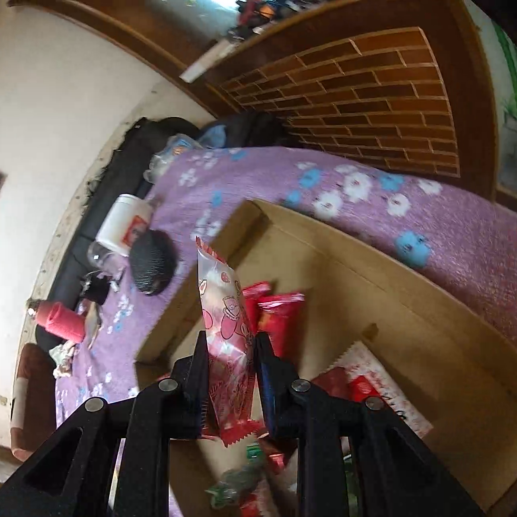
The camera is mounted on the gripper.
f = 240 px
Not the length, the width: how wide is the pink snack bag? ~19 mm
